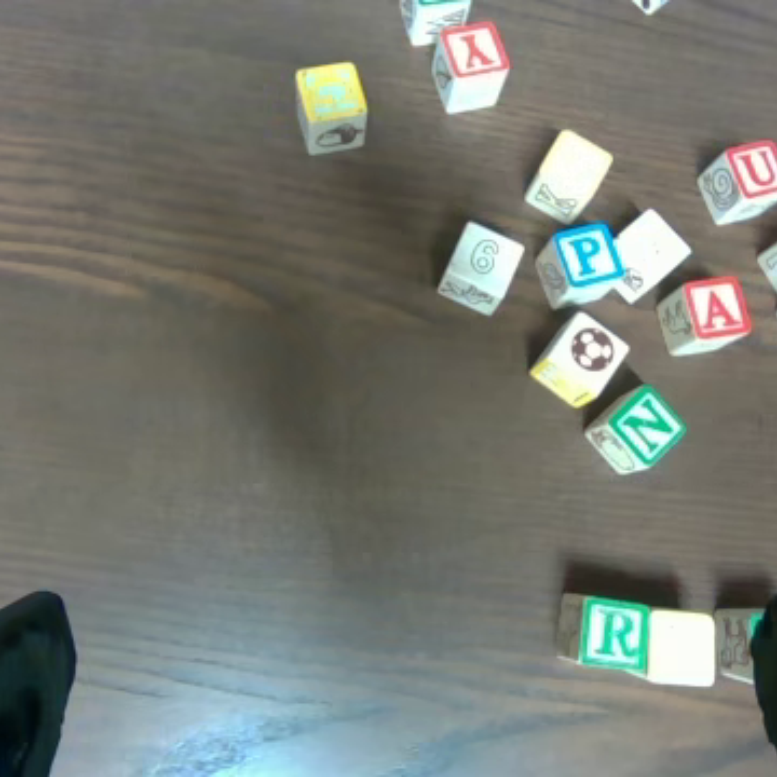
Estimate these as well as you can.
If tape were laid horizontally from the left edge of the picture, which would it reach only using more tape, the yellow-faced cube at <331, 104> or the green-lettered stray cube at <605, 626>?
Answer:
The green-lettered stray cube
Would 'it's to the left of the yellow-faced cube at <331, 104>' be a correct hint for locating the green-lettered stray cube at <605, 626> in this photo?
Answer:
No
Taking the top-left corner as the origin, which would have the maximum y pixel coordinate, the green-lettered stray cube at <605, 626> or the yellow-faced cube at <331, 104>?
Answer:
The green-lettered stray cube
